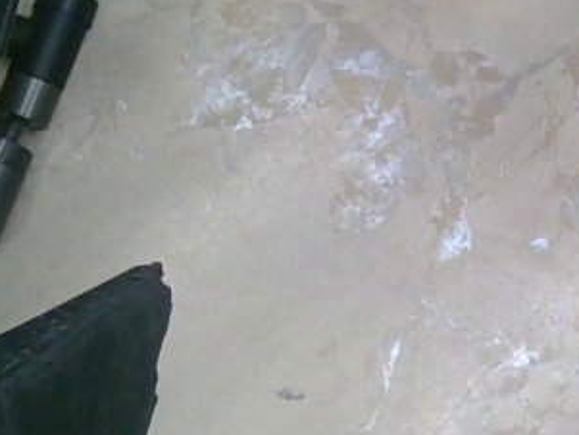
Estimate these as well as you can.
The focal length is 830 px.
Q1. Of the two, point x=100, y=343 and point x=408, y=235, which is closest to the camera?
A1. point x=100, y=343

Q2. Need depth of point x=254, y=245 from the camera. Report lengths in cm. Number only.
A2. 40.1

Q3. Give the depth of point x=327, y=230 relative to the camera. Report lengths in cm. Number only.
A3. 40.8

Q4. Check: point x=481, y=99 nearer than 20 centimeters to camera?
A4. no

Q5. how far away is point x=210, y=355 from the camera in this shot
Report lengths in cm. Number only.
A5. 39.1

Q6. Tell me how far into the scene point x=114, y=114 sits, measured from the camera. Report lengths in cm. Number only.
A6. 39.9

